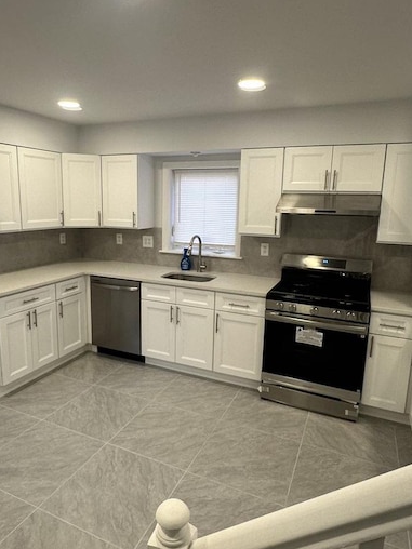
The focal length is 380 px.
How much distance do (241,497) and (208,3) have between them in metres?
2.49

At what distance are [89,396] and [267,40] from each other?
9.58 ft

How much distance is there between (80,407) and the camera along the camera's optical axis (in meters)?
3.07

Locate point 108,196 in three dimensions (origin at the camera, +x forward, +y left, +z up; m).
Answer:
(4.10, 1.08, 0.87)

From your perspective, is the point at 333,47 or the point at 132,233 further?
the point at 132,233

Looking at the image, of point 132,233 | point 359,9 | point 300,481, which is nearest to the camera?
point 359,9

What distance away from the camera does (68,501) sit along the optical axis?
83.9 inches

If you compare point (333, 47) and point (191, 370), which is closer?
point (333, 47)

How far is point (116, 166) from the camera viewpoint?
4011 mm

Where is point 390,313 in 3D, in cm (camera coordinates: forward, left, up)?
(286, -134, -28)

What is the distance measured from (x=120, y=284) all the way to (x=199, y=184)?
54.7 inches

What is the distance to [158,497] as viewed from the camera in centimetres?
219

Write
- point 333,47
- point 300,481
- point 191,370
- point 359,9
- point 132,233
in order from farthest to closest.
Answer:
point 132,233 → point 191,370 → point 300,481 → point 333,47 → point 359,9

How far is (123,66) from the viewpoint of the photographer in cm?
227

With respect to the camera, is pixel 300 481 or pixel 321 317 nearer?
pixel 300 481

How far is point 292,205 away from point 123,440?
2.25m

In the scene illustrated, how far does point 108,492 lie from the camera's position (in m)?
2.21

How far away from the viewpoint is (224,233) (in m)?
4.10

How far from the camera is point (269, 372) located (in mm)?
3297

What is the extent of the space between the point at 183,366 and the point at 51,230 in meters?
2.16

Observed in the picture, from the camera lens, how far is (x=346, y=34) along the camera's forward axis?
180 cm

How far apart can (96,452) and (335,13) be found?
2.79 meters

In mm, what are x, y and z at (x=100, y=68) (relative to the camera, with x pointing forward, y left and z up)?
(2294, 661, 1276)
